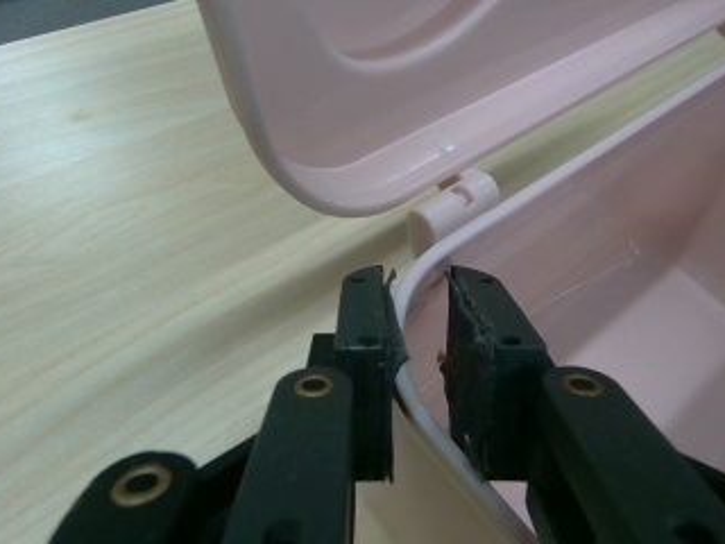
Query: What distance is point (109,143) from the camera at? Tell me briefly.
Result: Maybe 0.278 metres.
Query: Is it the case that point (189,51) lies farther from the camera than point (114,273)? (yes/no)
Result: Yes
Query: Could you tell me how far apart point (26,241) and point (214,189) really are? Tell me briefly.
Result: I'd say 0.091 metres.
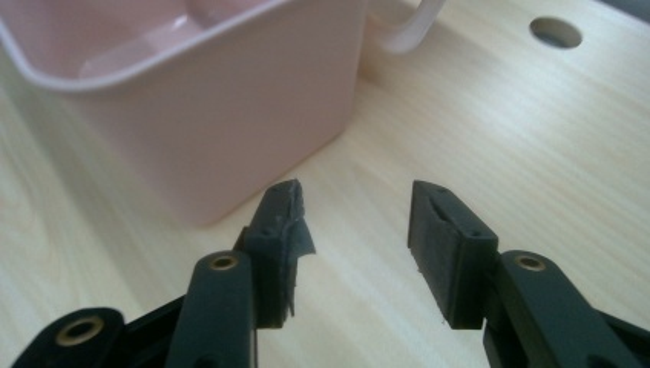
Query: What distance is point (259,221) from the camera at? Tell me briefly.
Result: Maybe 0.081 metres.
Query: Is it the case that point (626,37) lies farther from the camera than point (111,65)? (yes/no)
Result: Yes
Query: Could you tell me how far apart point (195,114) and point (626,37) really are? Tell me briefly.
Result: I'd say 0.412 metres.
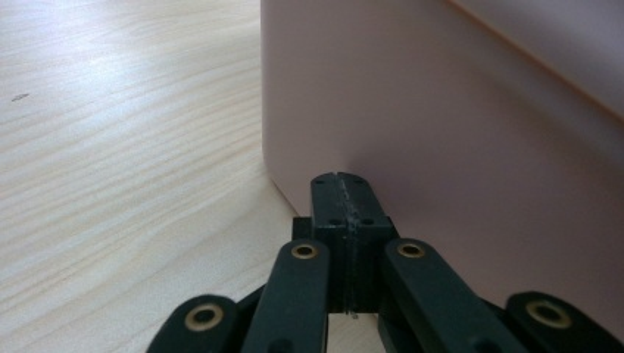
Query: What distance is point (189,197) from the camera at? Tell me briefly.
Result: Maybe 0.169 metres.
Query: Is it the case that point (415,211) lies farther from the camera than point (331,337)? (yes/no)
Result: No
Query: Could you tell me how far apart point (53,233) and point (66,325) really are? Tell me briefly.
Result: I'd say 0.045 metres.
